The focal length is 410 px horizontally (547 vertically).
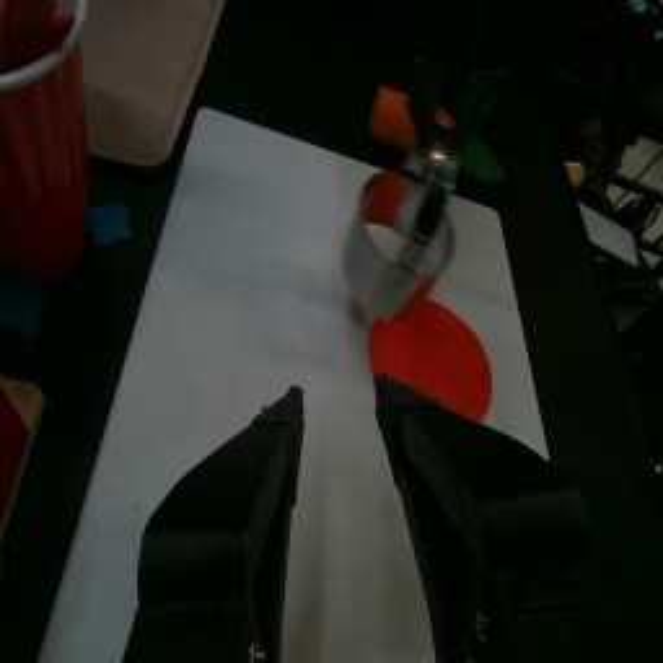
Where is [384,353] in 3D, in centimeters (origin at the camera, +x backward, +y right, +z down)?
(-27.6, 3.6, 1.1)

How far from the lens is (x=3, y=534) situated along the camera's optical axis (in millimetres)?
181

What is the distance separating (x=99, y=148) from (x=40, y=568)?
208 mm

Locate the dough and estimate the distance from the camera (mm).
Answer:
[436,369], 282 mm

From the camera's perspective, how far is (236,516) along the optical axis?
0.241 feet

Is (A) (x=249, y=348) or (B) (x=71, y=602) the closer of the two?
(B) (x=71, y=602)

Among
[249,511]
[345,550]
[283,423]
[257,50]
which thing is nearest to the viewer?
[249,511]

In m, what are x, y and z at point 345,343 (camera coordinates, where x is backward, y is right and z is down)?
(-0.279, 0.010, 0.006)

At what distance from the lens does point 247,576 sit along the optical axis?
7.0 centimetres

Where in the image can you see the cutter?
(402, 247)

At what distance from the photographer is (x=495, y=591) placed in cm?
7.0

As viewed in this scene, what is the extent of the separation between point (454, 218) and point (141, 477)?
0.298m

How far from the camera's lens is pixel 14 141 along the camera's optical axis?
0.530 ft

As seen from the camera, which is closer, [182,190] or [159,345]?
[159,345]

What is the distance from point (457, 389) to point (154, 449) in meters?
0.193

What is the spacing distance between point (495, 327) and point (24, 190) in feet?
1.022

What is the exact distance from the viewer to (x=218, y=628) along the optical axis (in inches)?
2.64

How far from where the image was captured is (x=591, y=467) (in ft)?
0.964

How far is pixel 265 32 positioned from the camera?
1.356 ft
